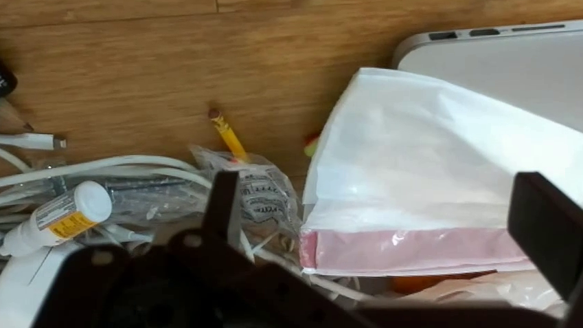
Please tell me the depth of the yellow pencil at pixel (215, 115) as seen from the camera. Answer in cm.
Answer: 26.5 cm
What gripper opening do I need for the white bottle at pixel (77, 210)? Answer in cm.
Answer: 2.3 cm
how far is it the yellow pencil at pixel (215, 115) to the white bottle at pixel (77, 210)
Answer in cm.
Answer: 9.0 cm
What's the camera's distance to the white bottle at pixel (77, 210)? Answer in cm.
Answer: 27.1 cm
